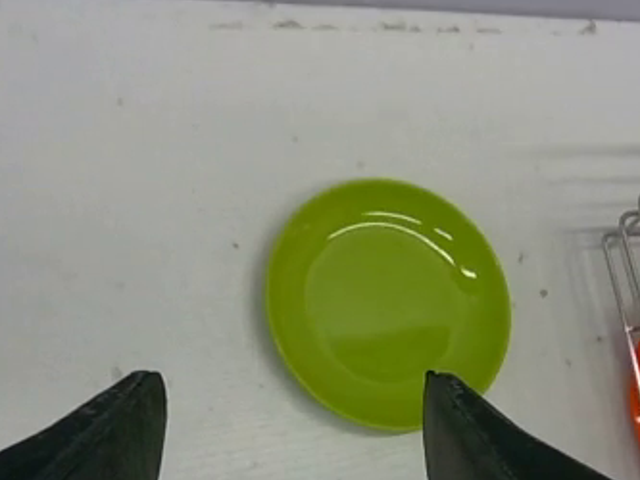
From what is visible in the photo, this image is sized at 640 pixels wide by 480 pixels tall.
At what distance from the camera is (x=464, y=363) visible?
43.7 cm

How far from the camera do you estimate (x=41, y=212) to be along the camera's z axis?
0.412 meters

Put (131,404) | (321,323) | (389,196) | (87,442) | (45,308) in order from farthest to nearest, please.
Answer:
(389,196) > (321,323) > (45,308) > (131,404) > (87,442)

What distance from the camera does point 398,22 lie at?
0.521 metres

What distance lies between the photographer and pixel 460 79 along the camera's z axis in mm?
519

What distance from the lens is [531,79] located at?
535 mm

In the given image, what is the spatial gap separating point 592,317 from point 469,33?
0.213m

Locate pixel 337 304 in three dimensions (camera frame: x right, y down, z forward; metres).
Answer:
(0.010, 0.037, 0.431)

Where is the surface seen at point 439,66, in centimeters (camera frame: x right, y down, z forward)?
(8.0, -11.6, 51.8)

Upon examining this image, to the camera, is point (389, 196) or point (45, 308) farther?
point (389, 196)

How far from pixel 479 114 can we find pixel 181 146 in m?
0.202

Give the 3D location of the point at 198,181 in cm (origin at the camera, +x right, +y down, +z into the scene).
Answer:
(-7.0, -3.4, 44.3)

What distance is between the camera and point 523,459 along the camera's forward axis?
0.095 metres

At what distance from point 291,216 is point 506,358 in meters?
0.158

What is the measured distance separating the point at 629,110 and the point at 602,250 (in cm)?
11.6

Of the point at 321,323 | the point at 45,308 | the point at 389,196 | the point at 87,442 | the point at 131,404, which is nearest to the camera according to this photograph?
the point at 87,442

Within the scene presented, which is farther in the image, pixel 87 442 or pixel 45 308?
pixel 45 308

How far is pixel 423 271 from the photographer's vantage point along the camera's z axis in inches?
17.83

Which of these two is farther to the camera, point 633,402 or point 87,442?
point 633,402

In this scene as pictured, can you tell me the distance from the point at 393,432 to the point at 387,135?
189 millimetres

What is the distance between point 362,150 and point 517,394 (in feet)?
0.587

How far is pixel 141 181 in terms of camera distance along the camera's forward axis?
0.434 metres

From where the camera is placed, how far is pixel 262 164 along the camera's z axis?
1.502 ft
